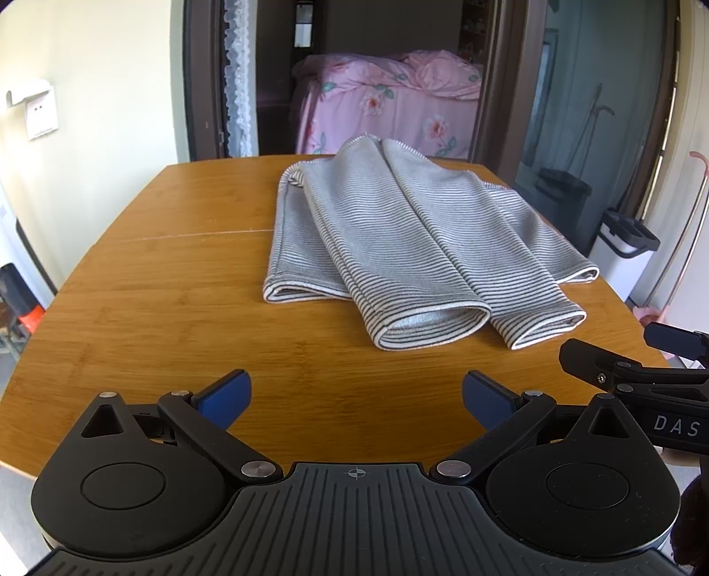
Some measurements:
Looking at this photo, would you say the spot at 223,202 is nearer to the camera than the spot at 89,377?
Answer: no
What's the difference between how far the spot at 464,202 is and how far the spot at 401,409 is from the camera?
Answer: ~15.1 cm
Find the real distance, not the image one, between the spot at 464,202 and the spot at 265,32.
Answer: ~401.1 cm
